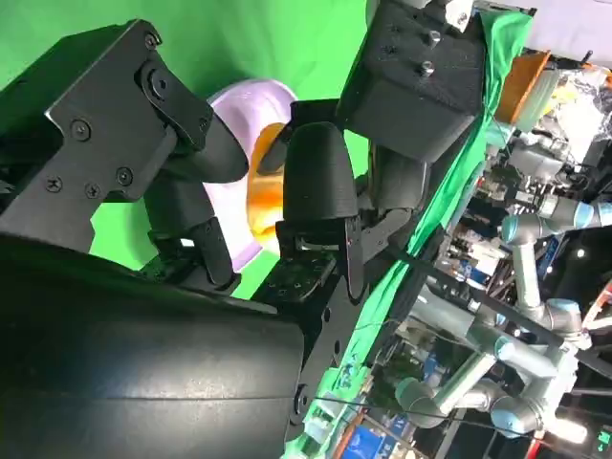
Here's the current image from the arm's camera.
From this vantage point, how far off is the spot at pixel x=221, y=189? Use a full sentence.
The spot at pixel x=221, y=189 sits 0.264 metres from the camera.
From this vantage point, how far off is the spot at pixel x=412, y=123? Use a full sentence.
The spot at pixel x=412, y=123 sits 0.137 metres from the camera.
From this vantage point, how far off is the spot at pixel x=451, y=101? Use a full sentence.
The spot at pixel x=451, y=101 sits 0.128 metres from the camera.
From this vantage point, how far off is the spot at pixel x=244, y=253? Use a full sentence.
The spot at pixel x=244, y=253 sits 0.306 metres from the camera.
